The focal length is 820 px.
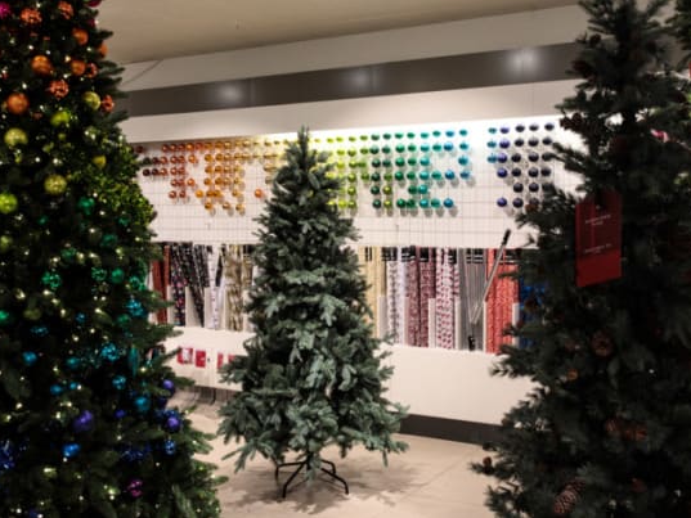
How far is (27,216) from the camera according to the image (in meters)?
3.02

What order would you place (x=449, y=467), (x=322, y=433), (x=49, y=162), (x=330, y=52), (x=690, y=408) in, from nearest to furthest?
(x=690, y=408), (x=49, y=162), (x=322, y=433), (x=449, y=467), (x=330, y=52)

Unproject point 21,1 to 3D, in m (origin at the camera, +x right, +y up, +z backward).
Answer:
(-1.22, 0.97, -3.03)

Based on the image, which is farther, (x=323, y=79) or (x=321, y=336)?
(x=323, y=79)

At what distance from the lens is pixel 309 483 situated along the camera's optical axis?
4995mm

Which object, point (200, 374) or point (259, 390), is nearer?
point (259, 390)

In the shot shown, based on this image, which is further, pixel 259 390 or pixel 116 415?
pixel 259 390

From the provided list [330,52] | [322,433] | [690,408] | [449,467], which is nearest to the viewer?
[690,408]

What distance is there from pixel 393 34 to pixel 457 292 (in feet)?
6.62

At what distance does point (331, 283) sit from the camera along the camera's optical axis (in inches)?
188

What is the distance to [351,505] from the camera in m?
4.78

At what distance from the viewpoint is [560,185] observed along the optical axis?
225 inches

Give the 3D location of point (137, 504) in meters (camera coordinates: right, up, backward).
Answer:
(-0.82, -0.97, -3.19)

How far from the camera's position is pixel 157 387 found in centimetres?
332

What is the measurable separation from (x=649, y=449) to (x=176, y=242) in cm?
571

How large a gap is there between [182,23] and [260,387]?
9.17 feet

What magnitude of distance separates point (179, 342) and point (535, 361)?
5232mm

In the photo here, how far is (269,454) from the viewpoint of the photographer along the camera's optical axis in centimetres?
462

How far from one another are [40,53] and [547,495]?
7.76 feet

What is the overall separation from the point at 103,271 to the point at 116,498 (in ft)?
2.97

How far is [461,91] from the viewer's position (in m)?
5.82

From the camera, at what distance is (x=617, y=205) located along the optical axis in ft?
7.75

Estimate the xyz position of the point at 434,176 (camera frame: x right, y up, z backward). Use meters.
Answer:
(0.66, 0.61, -6.09)
